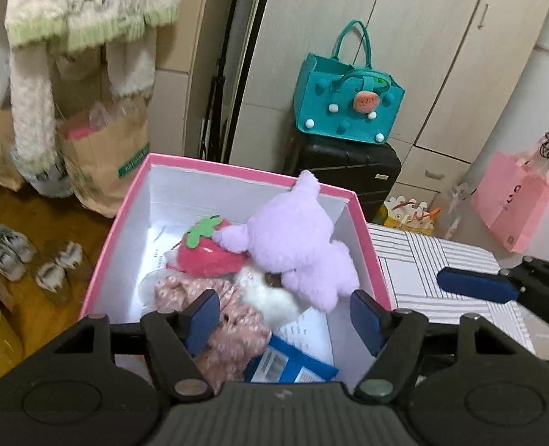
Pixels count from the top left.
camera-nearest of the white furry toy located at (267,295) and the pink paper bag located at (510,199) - the white furry toy
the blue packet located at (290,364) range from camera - 9.6 in
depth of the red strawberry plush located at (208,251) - 9.8 in
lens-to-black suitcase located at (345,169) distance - 35.9 in
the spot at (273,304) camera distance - 10.0 in
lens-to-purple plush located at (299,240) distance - 9.6 in
